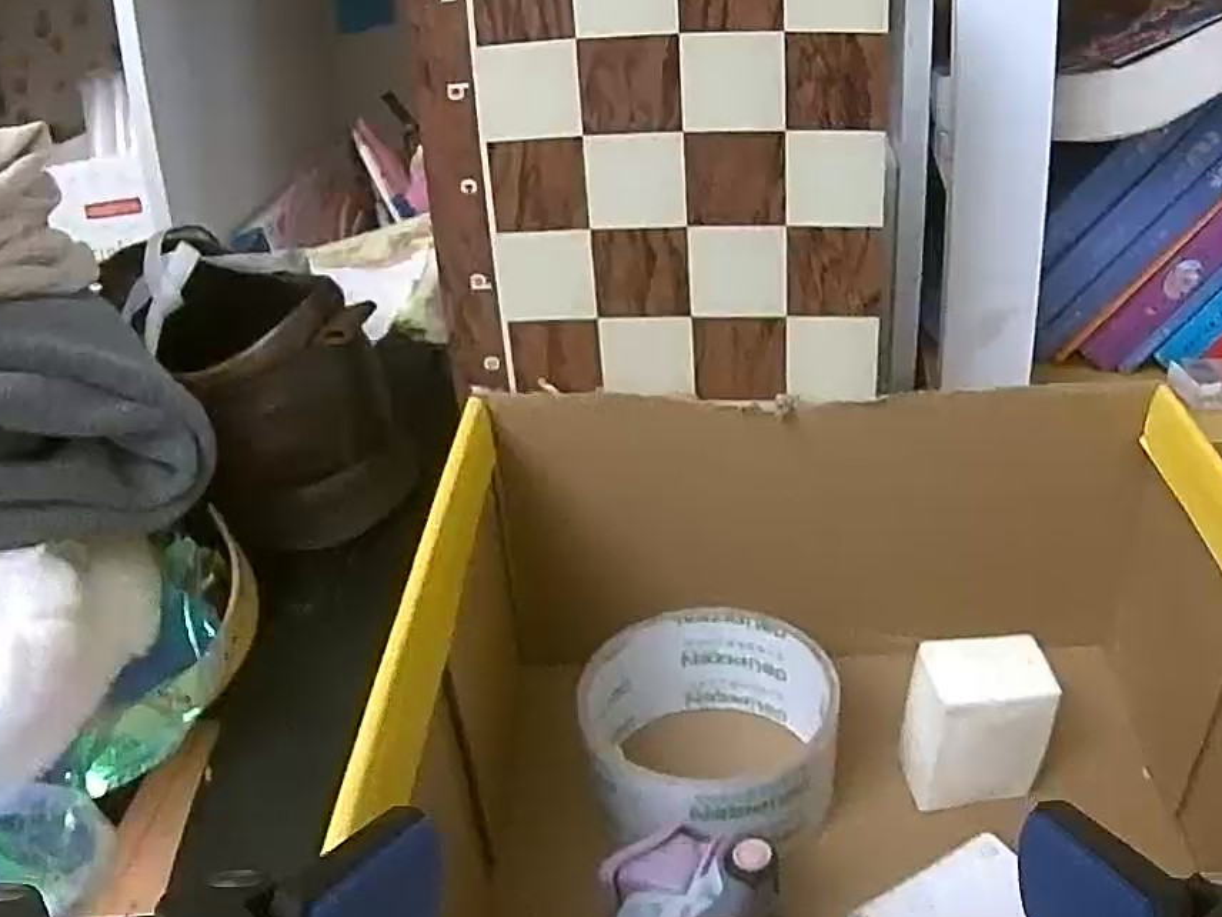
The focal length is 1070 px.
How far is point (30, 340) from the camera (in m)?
0.27
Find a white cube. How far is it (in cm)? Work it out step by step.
Location: (981, 700)
Edge pixels: (902, 726), (1053, 719)
Apparent size = sqrt((1053 - 902)^2 + (726 - 719)^2) = 151 px
Real size: about 4.9 cm
Depth = focal length * real size / apparent size = 1070 * 4.9 / 151 = 34.7 cm
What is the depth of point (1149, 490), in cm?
35.5
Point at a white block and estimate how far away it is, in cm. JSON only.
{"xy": [964, 900], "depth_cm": 28.4}
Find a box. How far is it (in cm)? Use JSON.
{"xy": [1075, 513], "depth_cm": 37.4}
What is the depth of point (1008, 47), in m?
0.36
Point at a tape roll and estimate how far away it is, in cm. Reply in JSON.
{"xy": [703, 656], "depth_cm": 37.2}
